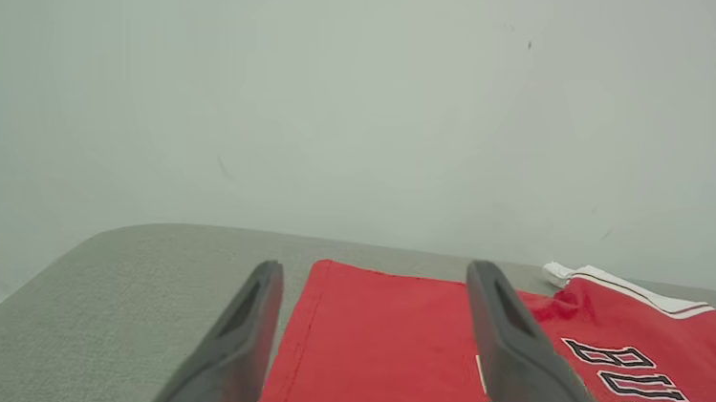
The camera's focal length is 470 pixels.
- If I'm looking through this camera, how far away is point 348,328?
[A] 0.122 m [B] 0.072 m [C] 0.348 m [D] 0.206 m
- C
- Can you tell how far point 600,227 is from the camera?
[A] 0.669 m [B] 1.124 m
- A
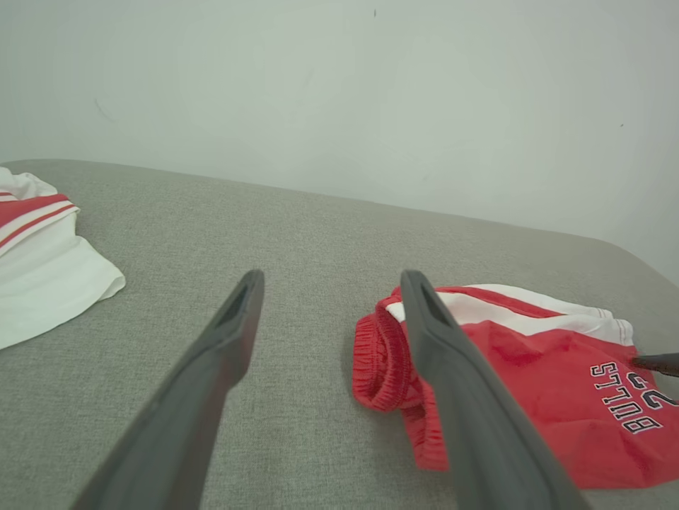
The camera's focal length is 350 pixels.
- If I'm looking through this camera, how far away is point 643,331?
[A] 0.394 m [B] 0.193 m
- A
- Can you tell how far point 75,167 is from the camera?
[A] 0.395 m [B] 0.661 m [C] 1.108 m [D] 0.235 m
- A
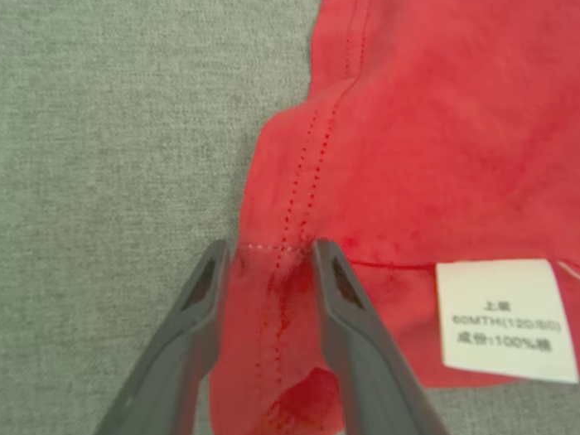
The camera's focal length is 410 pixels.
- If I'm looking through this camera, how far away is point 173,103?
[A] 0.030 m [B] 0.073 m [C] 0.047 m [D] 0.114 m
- D
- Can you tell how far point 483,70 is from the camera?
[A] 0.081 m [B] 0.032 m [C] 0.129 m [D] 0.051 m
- C
